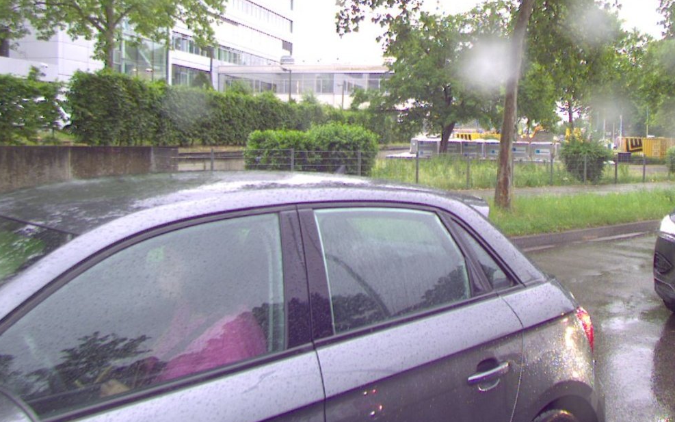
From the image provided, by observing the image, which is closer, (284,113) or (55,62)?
(284,113)

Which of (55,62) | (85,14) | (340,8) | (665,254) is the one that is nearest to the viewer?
(665,254)

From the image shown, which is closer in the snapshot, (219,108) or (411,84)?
(219,108)

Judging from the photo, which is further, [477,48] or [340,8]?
[477,48]

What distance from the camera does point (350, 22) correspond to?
14.0 metres

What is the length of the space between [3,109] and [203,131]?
750 centimetres

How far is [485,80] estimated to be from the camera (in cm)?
3294

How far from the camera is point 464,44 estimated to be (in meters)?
35.4

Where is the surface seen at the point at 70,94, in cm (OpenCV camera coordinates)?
(-683, -291, 1761)

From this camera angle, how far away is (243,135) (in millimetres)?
25913

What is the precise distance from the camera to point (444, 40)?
1274 inches

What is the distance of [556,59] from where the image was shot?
15.3 metres

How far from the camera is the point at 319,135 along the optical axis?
22291mm

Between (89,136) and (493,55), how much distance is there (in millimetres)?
10836

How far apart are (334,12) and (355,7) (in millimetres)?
439

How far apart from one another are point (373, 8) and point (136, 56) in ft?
178

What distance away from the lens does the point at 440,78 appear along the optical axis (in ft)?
106

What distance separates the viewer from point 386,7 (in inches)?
630

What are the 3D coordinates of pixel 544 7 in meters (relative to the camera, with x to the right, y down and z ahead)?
(4.73, -4.47, 14.92)

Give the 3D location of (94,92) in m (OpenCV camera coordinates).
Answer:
(-6.22, -2.96, 17.66)

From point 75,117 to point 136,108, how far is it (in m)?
1.90

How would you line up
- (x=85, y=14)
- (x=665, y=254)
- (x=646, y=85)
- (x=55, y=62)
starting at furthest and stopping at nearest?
(x=55, y=62)
(x=85, y=14)
(x=646, y=85)
(x=665, y=254)

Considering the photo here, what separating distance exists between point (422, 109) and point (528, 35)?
15.7 meters
